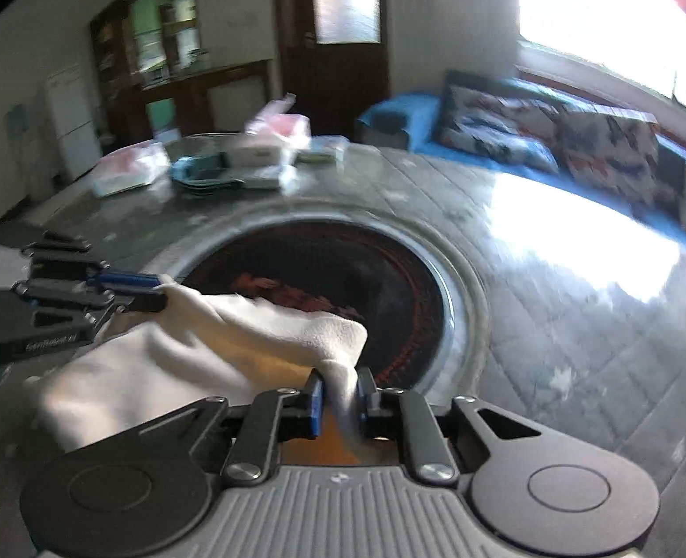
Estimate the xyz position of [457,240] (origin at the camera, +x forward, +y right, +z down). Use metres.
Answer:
(0.304, 0.111, -0.038)

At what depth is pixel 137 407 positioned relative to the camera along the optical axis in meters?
0.14

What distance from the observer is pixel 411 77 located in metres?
1.75

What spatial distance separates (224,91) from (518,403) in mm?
2726

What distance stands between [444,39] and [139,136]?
11.161 feet

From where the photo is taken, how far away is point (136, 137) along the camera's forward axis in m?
3.11

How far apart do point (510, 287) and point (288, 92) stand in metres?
2.54

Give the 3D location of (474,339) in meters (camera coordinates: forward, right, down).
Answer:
(0.215, 0.093, 0.041)

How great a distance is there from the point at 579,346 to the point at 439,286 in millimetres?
127

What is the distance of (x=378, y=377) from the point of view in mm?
199

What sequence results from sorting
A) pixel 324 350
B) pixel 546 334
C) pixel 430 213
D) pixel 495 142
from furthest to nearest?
pixel 495 142 → pixel 430 213 → pixel 546 334 → pixel 324 350

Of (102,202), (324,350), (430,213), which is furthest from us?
(102,202)

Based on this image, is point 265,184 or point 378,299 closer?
point 378,299

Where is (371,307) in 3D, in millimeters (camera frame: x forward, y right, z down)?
(245, 21, 22)

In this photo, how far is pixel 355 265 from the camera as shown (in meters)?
0.28

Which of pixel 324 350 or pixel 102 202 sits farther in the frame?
pixel 102 202

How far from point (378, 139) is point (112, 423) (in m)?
1.32

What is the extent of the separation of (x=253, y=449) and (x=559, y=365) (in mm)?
217

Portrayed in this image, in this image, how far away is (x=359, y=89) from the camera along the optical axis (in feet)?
6.84

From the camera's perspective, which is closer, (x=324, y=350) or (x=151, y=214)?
(x=324, y=350)

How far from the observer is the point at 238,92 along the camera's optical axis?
2182 mm

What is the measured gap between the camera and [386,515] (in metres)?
0.04

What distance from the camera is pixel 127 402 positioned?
0.467 feet
